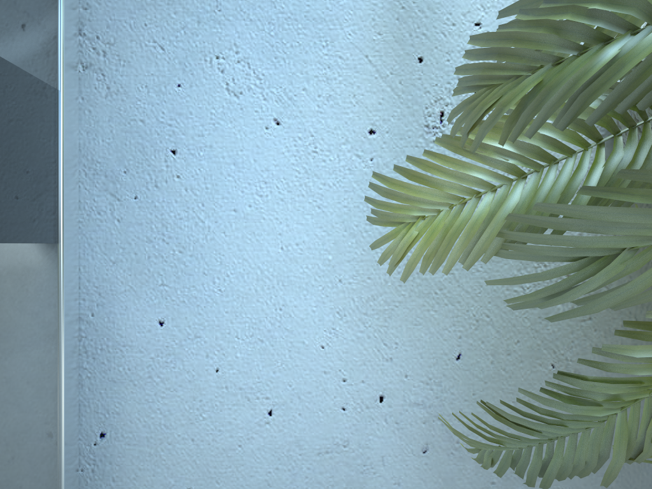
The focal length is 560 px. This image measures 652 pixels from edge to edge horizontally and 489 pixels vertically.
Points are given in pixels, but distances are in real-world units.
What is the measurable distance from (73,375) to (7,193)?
0.34 meters

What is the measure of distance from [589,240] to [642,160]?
0.33ft

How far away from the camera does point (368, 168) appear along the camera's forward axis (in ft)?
3.21

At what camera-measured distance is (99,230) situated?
980 millimetres

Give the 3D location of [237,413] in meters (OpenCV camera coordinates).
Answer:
(-0.15, 0.29, 0.98)

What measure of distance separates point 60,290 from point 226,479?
0.43 metres

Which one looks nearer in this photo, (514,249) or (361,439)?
(514,249)

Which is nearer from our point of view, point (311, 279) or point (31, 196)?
point (31, 196)

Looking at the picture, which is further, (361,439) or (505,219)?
(361,439)

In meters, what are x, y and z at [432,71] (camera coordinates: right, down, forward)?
(0.19, -0.30, 0.98)

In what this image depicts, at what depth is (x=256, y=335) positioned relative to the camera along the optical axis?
979mm

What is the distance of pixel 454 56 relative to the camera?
0.98 m

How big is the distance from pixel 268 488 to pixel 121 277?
45cm

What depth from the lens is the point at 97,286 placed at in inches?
38.6

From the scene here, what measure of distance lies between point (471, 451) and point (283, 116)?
614 millimetres

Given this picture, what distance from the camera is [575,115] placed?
0.41 m

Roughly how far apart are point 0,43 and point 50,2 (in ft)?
0.59

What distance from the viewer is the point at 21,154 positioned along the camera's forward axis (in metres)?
0.80

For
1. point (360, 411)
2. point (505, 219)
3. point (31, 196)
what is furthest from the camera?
point (360, 411)

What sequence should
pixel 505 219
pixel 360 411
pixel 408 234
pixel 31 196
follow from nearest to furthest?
pixel 505 219 < pixel 408 234 < pixel 31 196 < pixel 360 411

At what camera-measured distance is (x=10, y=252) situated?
775 millimetres

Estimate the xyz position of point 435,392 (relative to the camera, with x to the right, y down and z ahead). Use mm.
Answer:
(190, 257, 979)

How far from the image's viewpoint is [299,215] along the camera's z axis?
98 centimetres
